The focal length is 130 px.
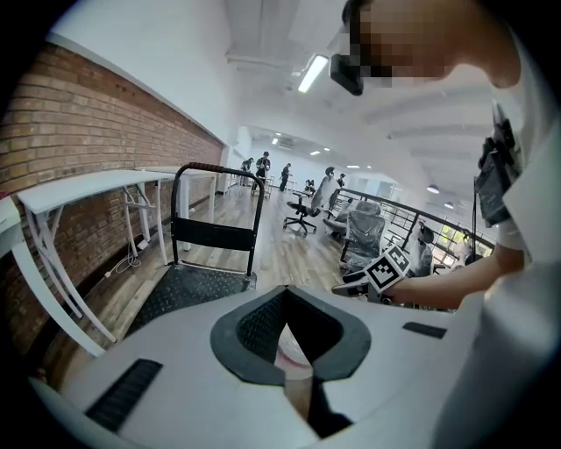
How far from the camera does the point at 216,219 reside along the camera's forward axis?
6.455 feet

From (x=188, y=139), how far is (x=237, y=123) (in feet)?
7.18

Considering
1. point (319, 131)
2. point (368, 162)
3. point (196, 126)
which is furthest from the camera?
point (368, 162)

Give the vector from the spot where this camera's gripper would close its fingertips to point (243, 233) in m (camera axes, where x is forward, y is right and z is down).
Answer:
(0.596, -0.229, 0.008)

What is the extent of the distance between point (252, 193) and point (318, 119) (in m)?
3.12

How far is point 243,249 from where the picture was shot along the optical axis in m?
0.73

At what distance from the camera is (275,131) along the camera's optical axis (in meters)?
3.24

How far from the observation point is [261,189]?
2.244 feet

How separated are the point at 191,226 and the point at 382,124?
536.1cm

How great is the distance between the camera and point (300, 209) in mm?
2161

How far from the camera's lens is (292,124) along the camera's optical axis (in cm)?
321.4

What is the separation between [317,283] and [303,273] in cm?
17.6

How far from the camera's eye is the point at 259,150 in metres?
4.71

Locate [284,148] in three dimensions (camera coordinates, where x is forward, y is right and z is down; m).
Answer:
(4.710, 0.038, -2.871)

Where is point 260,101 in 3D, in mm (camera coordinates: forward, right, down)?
(2850, -626, -3360)

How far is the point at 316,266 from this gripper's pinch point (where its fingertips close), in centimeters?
143.4

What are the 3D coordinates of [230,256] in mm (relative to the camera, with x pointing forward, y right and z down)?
(1242, -533, 339)

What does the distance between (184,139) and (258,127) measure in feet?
7.86

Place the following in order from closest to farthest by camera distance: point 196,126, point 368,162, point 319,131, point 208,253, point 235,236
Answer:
point 235,236 < point 208,253 < point 196,126 < point 319,131 < point 368,162

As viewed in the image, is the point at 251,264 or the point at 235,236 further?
the point at 251,264

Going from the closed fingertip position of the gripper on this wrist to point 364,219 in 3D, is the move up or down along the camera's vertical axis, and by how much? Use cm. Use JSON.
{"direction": "up", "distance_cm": 9.2}

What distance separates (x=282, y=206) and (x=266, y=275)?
2.91 m

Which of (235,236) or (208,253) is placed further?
(208,253)

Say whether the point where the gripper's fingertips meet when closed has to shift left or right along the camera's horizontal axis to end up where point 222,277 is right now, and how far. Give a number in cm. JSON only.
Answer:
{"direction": "left", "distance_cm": 40.3}

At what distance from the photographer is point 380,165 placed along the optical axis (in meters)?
3.74

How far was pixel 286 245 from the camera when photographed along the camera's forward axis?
174.1 centimetres

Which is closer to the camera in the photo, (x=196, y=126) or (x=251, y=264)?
(x=251, y=264)
